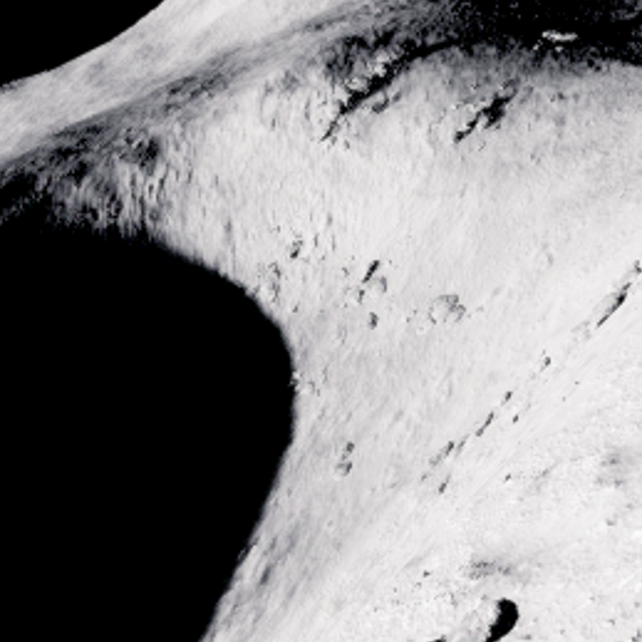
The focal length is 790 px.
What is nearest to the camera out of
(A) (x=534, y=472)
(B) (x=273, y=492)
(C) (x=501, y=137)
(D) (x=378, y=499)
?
(A) (x=534, y=472)

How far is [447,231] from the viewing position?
4990 centimetres

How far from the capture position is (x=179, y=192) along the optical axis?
70970 millimetres

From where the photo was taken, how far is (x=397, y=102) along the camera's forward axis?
204 ft

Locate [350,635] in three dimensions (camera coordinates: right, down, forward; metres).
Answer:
(0.25, 2.33, 5.81)

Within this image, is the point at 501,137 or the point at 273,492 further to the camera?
the point at 501,137

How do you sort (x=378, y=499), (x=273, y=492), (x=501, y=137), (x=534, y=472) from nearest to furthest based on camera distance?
1. (x=534, y=472)
2. (x=378, y=499)
3. (x=273, y=492)
4. (x=501, y=137)

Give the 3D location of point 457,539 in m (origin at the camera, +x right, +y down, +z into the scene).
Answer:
(1.09, 1.71, 6.06)

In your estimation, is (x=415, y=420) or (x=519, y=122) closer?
(x=415, y=420)

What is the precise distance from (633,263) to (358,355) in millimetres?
24523

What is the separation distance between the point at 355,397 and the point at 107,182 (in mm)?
40750

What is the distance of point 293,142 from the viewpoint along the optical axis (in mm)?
66258

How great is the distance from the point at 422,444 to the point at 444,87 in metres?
36.4

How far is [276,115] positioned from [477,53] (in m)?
17.6

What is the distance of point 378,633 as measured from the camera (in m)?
5.40

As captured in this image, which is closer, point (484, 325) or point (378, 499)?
point (378, 499)

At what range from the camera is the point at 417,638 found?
4.77m

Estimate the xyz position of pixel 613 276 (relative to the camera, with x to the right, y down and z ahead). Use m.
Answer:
(10.46, -1.58, 26.98)

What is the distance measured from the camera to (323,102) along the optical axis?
66.1m

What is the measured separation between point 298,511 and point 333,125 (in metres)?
36.7

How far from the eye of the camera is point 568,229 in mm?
38214

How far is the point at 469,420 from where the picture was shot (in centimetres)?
2950

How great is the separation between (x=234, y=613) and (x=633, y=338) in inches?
1057
